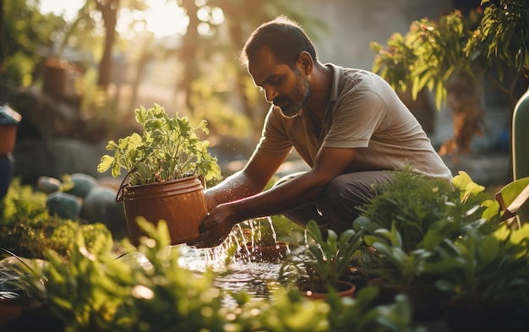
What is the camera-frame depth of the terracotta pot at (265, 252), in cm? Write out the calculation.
Edge pixels: (235, 257), (290, 251)
Real span across the line of sight ~ 35.0 cm
Span in the image = sqrt((290 - 235)**2 + (257 - 251)**2) = 55 px
Focal length ~ 640 px
Depth = focal length * real span / span in the image = 640 * 35.0 / 55 = 407.3 cm
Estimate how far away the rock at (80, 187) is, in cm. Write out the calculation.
Edge pixels: (70, 176), (96, 184)
Real span across the line of sight ~ 30.0 cm
Span in the image = sqrt((96 - 70)**2 + (184 - 176)**2) = 27 px
Depth = focal length * real span / span in the image = 640 * 30.0 / 27 = 711.1 cm
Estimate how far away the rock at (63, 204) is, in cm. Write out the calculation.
Edge pixels: (46, 200), (80, 209)
Real span across the line of sight ~ 34.4 cm
Span in the image = sqrt((80 - 46)**2 + (209 - 200)**2) = 35 px
Depth = focal length * real span / span in the image = 640 * 34.4 / 35 = 629.0 cm
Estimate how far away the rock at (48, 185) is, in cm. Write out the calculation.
Edge pixels: (36, 184), (61, 184)
Real span across the line of sight ~ 27.5 cm
Span in the image = 61 - 36 = 25 px
Depth = focal length * real span / span in the image = 640 * 27.5 / 25 = 704.0 cm
